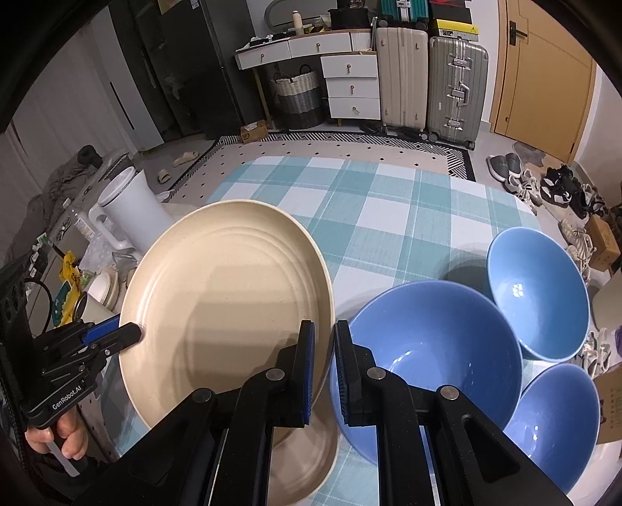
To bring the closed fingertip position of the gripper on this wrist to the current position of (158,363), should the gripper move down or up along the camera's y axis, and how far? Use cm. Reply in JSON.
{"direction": "down", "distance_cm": 4.2}

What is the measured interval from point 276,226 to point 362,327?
0.360 ft

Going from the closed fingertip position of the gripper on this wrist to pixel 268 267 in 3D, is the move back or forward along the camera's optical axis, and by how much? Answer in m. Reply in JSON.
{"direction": "forward", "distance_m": 0.033}

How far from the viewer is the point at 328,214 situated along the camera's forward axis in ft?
1.259

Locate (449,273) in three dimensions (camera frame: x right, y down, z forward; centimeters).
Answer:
(17.6, 0.5, 29.5)

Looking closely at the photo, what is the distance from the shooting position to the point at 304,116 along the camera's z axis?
1.485 metres

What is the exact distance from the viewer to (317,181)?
43.7 cm

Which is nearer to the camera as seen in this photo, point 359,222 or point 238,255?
point 238,255

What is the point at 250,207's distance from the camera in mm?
159

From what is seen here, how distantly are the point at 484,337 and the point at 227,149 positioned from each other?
199.1cm

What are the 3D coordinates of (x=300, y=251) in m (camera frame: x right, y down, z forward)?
(-0.014, -0.012, 0.152)

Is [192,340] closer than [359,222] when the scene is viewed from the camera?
Yes

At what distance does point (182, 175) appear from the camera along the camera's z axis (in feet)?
5.009

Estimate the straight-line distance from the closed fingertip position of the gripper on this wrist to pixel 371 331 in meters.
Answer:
0.088

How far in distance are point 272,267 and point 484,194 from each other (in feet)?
1.399

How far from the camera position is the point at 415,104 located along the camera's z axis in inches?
44.04

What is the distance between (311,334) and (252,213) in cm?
9.9

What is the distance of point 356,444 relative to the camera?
5.53 inches

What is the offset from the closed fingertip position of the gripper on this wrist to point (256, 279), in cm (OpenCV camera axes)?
(-4.7, -3.0, 3.4)

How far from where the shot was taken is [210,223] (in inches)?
6.70

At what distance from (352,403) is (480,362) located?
194mm

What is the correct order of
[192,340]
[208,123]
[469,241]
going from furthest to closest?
[208,123] > [469,241] > [192,340]

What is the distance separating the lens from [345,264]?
0.328 metres

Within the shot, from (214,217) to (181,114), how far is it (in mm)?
2539

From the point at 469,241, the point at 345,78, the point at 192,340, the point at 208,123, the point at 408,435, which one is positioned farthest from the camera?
the point at 208,123

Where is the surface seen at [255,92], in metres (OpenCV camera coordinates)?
(-0.534, -1.430, 1.472)

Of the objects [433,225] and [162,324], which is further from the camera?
[433,225]
